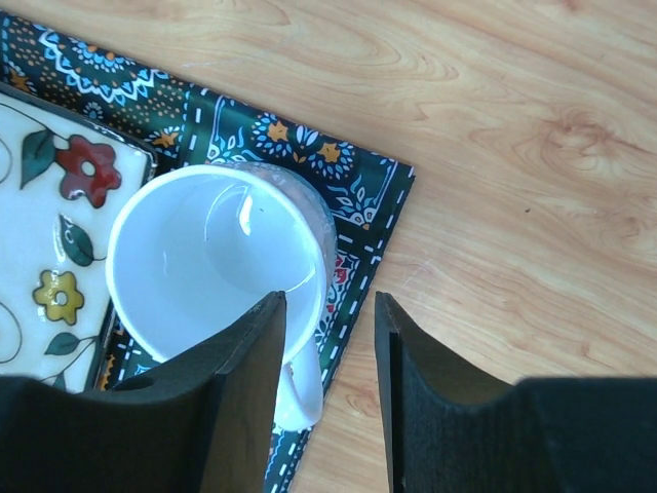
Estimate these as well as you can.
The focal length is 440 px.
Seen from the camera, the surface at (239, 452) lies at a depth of nine centimetres.
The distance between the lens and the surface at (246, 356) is nine centimetres.
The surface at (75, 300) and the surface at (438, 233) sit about twenty-two centimetres from each other.
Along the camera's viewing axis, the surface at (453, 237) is twenty-five centimetres out.
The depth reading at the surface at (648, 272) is twenty-four centimetres.
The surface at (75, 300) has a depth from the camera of twenty-seven centimetres.
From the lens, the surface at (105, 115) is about twenty-five centimetres away.
